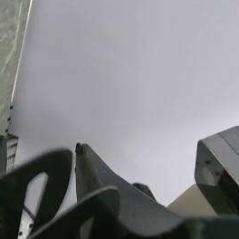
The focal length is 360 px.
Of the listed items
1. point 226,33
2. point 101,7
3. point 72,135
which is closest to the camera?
point 226,33

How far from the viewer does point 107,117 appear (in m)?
0.799

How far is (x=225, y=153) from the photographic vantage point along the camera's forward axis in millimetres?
175

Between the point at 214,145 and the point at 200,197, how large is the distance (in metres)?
0.035

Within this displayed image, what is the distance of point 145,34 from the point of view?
0.752 m

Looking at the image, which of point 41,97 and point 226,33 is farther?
point 41,97

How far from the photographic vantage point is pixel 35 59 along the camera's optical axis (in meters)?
0.817

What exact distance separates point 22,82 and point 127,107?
262mm

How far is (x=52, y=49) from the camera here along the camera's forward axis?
2.636 ft

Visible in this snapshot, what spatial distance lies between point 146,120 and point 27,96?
28.9 centimetres

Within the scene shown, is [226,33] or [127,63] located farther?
[127,63]

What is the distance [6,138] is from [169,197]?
39.5cm

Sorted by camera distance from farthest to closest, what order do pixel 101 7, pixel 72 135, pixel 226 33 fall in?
pixel 72 135 > pixel 101 7 > pixel 226 33

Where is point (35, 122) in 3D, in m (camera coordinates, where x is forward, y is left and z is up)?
(0.842, 0.202, -0.008)

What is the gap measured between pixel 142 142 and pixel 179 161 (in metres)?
0.085

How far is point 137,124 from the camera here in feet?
2.578

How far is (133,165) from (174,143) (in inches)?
3.97

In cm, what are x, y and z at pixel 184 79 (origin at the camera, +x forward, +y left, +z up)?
(74.9, -12.8, 8.2)

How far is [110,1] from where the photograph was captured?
75.7 cm

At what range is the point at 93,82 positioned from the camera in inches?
31.25

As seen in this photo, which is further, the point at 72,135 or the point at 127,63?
the point at 72,135

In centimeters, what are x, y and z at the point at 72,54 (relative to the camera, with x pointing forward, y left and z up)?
(79.5, 10.8, 14.7)

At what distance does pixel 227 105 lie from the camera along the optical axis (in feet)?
2.423
